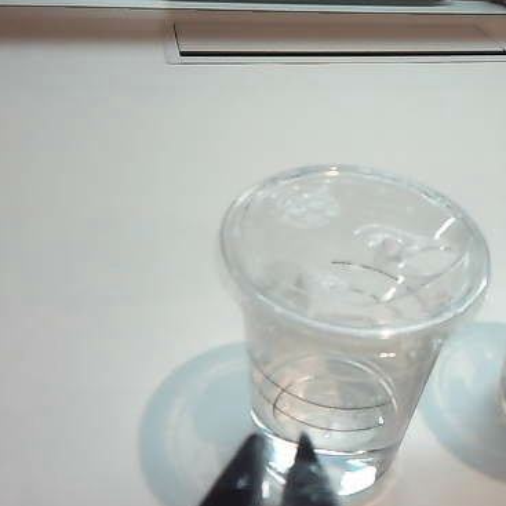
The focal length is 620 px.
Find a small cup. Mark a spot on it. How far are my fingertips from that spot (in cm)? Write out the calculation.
Where the fingertips would meet: at (280, 459), depth ≈ 9.5 cm
Small cup: at (355, 265), depth ≈ 21.6 cm
Ahead = object depth - fingertip depth = 21.6 - 9.5 = 12.1 cm
Right of the fingertips ≈ 1.4 cm
Down from the fingertips ≈ -1.8 cm
Distance = √(ahead² + right² + down²) = √(12.1² + 1.4² + (-1.8)²) = 12.3 cm
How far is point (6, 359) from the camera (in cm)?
31.6
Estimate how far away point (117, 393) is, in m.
0.31
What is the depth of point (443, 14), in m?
0.85
